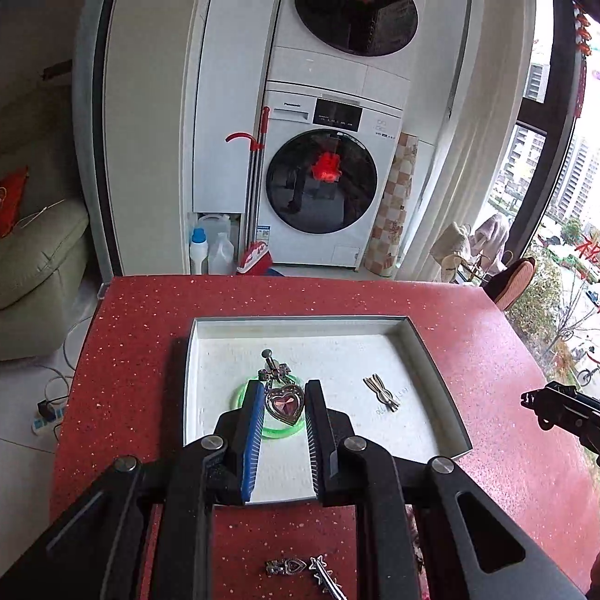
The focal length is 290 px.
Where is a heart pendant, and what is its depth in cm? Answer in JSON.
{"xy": [285, 403], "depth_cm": 12.5}
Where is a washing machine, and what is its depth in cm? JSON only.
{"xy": [329, 151], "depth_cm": 103.2}
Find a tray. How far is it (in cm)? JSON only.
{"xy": [337, 351], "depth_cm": 36.6}
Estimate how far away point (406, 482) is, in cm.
6.2
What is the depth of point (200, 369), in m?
0.317
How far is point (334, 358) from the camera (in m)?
0.356
